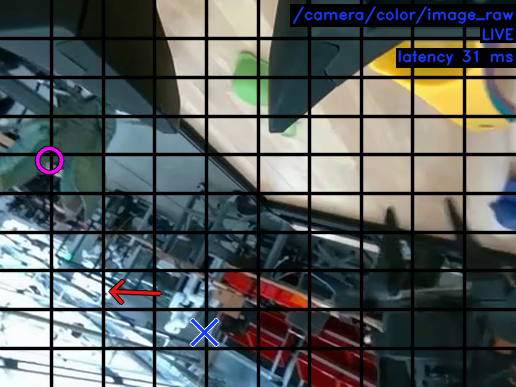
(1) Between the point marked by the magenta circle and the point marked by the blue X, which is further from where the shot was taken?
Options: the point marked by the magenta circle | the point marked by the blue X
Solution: the point marked by the blue X
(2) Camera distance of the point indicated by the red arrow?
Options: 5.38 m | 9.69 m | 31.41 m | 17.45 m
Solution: 5.38 m
